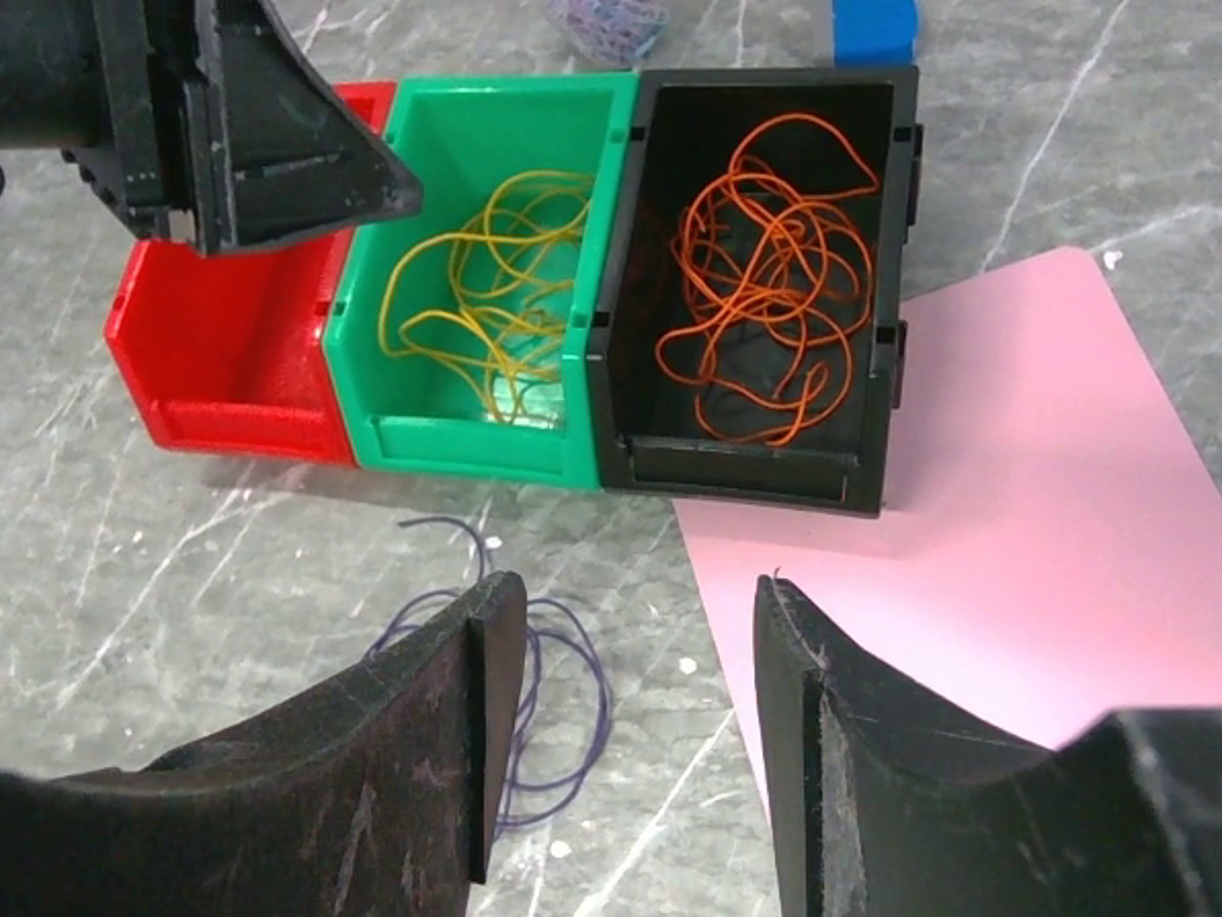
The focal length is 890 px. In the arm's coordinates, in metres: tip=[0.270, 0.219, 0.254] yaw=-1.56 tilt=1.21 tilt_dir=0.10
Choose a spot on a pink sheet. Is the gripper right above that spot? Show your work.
Pink sheet: at (1050, 583)
Spot straight below the gripper: (787, 718)
Offset right in the image ~ 0.111 m
Offset up in the image ~ 0.053 m
Image right, in the arm's axes = (cos(yaw), sin(yaw)) = (cos(-1.56), sin(-1.56)) = (0.011, -1.000)
Image up, in the arm's axes = (-sin(yaw), cos(yaw)) = (1.000, 0.011)
Move = offset right * image right + offset up * image up = 0.111 * (0.011, -1.000) + 0.053 * (1.000, 0.011) = (0.054, -0.110) m
Target = tip + move = (0.270, 0.219) + (0.054, -0.110) = (0.324, 0.109) m
Distance to move = sqrt(0.054**2 + (-0.110)**2) = 0.123 m
Lined up (within 0.02 m)? 0.123 >= 0.02, so no
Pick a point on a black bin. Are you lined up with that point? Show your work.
Black bin: at (708, 107)
Spot straight below the gripper: (787, 718)
Offset right in the image ~ -0.017 m
Offset up in the image ~ 0.254 m
Image right, in the arm's axes = (cos(yaw), sin(yaw)) = (cos(-1.56), sin(-1.56)) = (0.011, -1.000)
Image up, in the arm's axes = (-sin(yaw), cos(yaw)) = (1.000, 0.011)
Move = offset right * image right + offset up * image up = -0.017 * (0.011, -1.000) + 0.254 * (1.000, 0.011) = (0.254, 0.020) m
Target = tip + move = (0.270, 0.219) + (0.254, 0.020) = (0.524, 0.239) m
Distance to move = sqrt(0.254**2 + 0.020**2) = 0.255 m
Lined up (within 0.02 m)? 0.255 >= 0.02, so no
